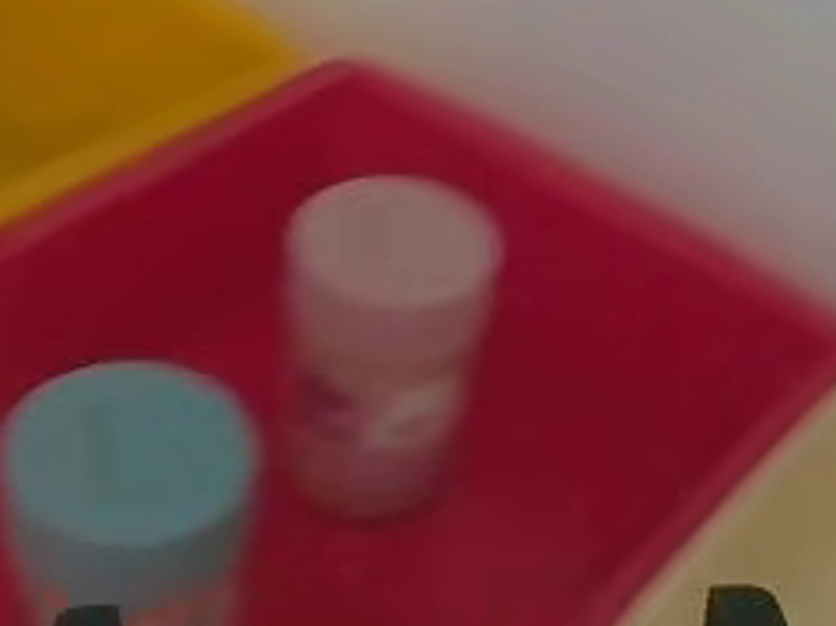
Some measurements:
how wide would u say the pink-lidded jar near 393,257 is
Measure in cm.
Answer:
4.7 centimeters
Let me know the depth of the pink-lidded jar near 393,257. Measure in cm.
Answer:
34.4 centimeters
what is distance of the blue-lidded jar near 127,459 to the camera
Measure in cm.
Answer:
28.5 centimeters
